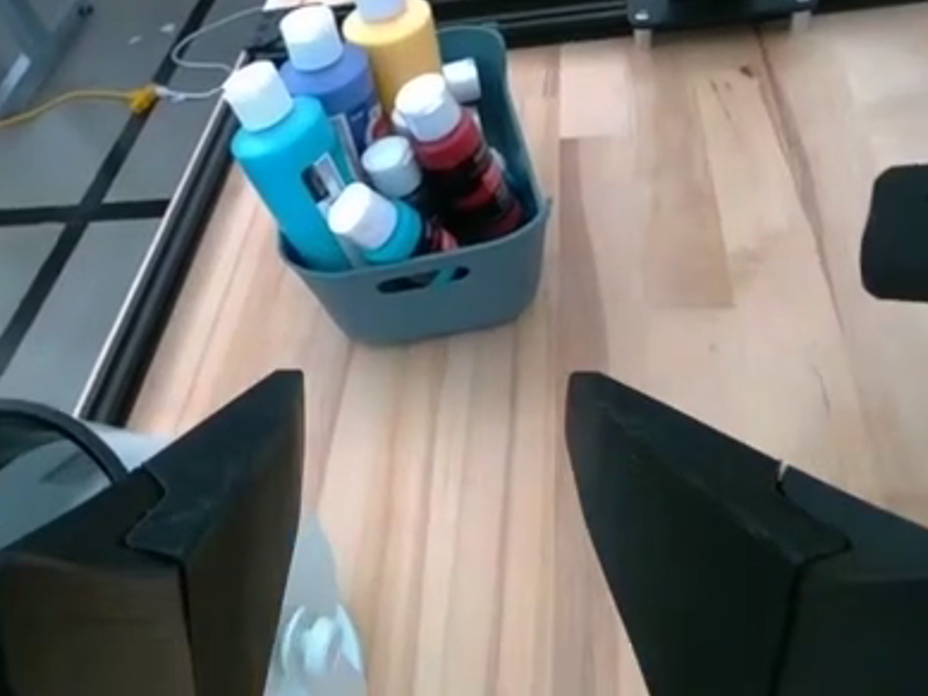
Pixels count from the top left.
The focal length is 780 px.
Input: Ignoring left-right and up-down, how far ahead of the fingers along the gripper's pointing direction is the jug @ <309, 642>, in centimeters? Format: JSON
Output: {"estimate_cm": 8.7}
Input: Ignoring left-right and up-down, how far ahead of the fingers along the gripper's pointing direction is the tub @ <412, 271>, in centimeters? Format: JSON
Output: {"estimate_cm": 26.6}
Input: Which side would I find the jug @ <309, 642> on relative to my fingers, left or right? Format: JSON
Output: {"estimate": "left"}
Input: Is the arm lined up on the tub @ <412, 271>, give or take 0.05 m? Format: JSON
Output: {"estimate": false}
